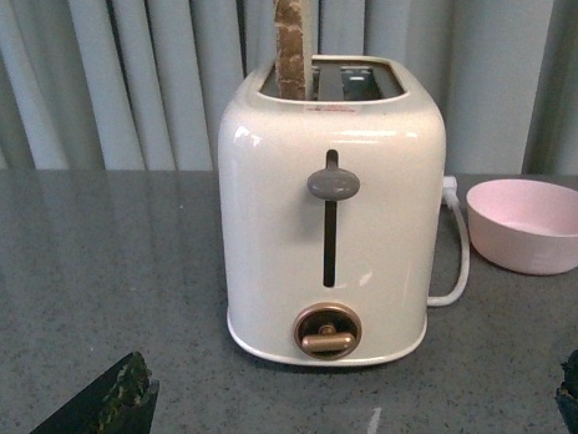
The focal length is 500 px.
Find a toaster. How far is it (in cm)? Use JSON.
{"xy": [330, 178], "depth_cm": 22.0}
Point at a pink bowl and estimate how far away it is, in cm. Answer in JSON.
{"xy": [541, 222], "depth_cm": 47.9}
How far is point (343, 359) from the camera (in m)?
0.295
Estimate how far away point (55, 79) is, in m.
0.600
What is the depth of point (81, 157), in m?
0.654
